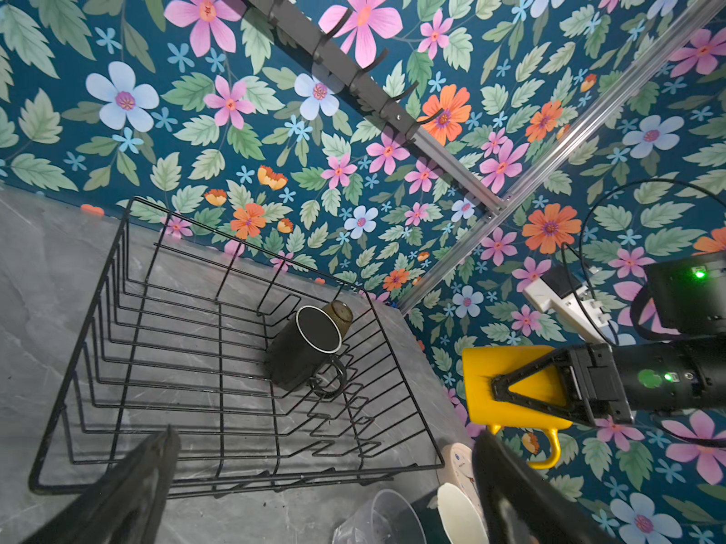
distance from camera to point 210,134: 0.488 meters.
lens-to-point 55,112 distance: 0.378 meters.
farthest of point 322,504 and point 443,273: Point 443,273.
